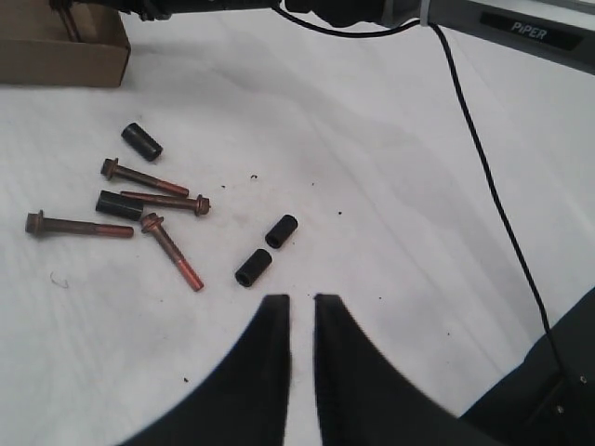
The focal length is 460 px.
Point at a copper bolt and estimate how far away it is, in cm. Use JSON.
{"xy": [152, 222], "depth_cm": 37.8}
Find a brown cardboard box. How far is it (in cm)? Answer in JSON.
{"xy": [38, 53], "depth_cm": 37.6}
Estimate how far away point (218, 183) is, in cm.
44.9
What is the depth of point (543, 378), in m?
0.522
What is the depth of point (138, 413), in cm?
31.4
